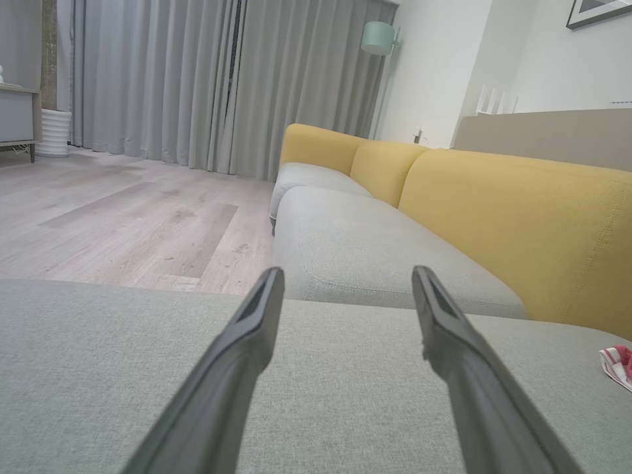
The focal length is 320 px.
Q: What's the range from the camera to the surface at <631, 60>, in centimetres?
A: 111
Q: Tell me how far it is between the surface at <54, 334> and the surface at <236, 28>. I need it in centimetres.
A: 365
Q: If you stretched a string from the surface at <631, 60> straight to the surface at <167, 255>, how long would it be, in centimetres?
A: 200
